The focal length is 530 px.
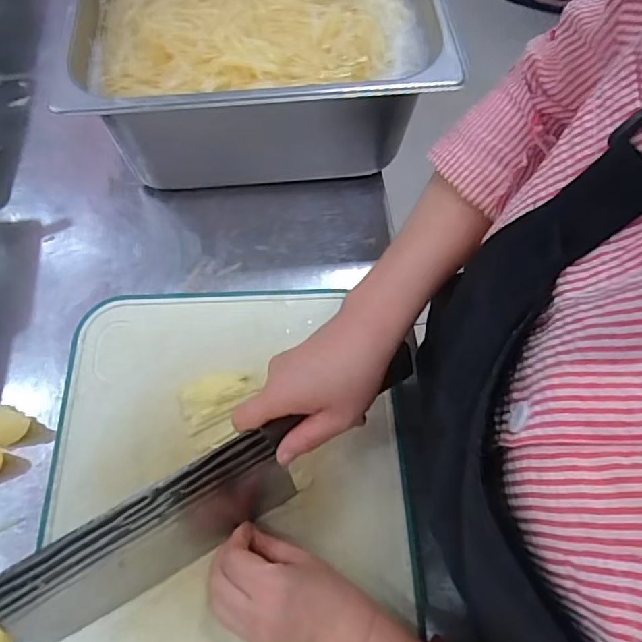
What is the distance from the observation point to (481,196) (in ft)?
1.083

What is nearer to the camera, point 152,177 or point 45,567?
point 45,567

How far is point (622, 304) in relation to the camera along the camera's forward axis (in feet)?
0.627

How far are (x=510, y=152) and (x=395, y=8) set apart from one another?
0.259 m

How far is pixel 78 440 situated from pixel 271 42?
0.382 metres

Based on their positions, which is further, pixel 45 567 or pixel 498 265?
pixel 45 567

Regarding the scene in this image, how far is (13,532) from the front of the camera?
404 mm

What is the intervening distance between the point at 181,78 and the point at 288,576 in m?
0.397

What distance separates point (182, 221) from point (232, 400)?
191mm

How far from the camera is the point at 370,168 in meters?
0.529

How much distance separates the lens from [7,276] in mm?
486

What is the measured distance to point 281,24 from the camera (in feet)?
1.554

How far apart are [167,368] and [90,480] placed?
0.102 meters

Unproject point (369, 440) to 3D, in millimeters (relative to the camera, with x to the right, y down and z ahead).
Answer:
(36, 91, 441)

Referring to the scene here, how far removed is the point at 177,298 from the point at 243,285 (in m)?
0.061

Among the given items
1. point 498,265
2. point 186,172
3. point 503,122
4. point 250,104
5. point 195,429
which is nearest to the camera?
point 498,265

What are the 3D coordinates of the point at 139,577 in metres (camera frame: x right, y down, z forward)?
(-0.125, 0.170, 0.374)

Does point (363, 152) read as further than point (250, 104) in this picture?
Yes

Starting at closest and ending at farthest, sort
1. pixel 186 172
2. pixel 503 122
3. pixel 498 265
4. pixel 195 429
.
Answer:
pixel 498 265
pixel 503 122
pixel 195 429
pixel 186 172

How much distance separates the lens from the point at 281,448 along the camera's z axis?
1.172ft

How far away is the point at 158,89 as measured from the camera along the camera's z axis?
44.1 centimetres

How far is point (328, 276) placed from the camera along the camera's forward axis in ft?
1.624

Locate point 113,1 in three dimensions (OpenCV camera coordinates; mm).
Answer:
(-199, -308, 469)
